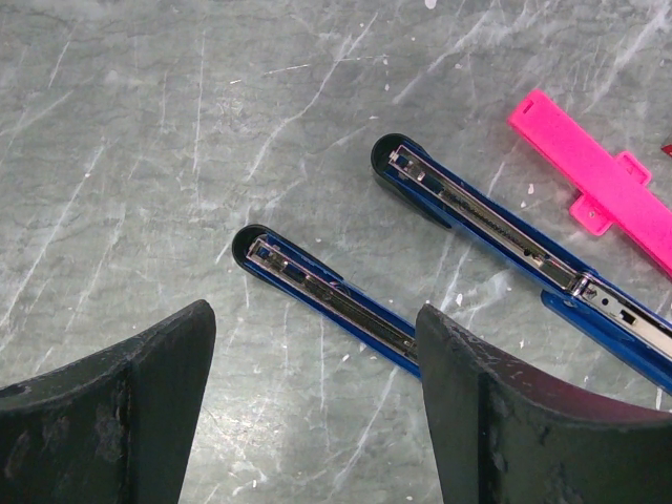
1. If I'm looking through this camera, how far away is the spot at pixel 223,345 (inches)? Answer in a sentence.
In this image, the depth of the spot at pixel 223,345 is roughly 11.2 in.
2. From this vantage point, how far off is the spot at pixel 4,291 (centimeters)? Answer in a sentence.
The spot at pixel 4,291 lies at roughly 28.4 cm from the camera.
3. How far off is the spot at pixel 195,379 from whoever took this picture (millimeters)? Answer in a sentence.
The distance between the lens and the spot at pixel 195,379 is 127 mm.
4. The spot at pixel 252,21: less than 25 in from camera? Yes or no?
yes
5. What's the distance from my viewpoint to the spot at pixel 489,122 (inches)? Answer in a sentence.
The camera sees the spot at pixel 489,122 at a depth of 11.2 in.
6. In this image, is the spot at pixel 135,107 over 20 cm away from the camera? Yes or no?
yes
